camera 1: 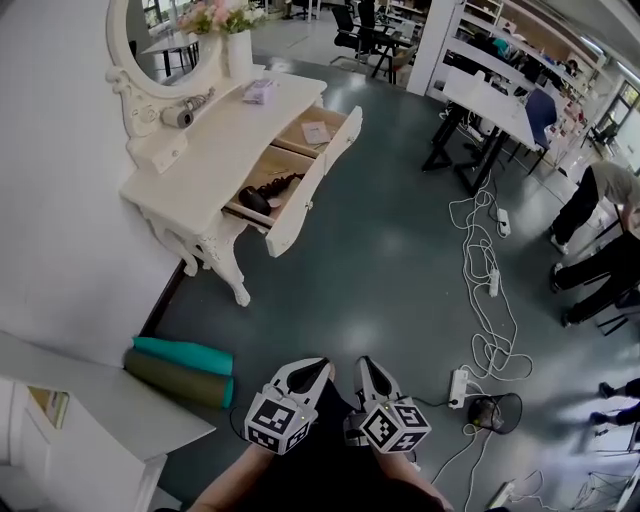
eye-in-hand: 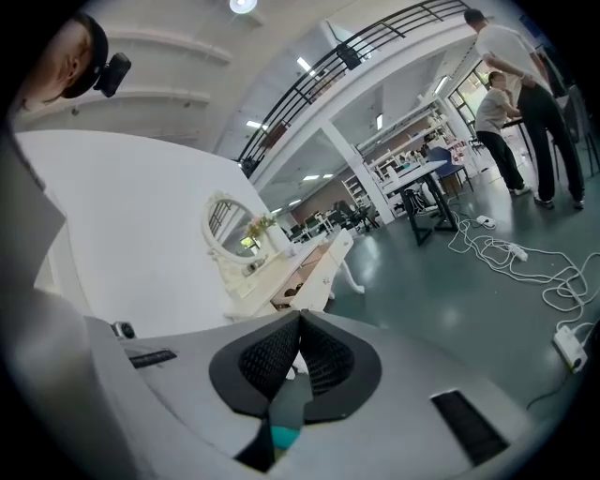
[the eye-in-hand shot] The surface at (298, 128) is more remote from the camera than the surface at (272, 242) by 1202mm.
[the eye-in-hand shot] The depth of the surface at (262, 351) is 66mm.
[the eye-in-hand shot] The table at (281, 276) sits 805mm from the camera.
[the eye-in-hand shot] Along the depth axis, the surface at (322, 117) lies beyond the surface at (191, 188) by 1270mm.
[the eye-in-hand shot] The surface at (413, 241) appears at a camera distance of 1482mm.
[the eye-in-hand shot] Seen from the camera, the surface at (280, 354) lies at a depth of 81mm.
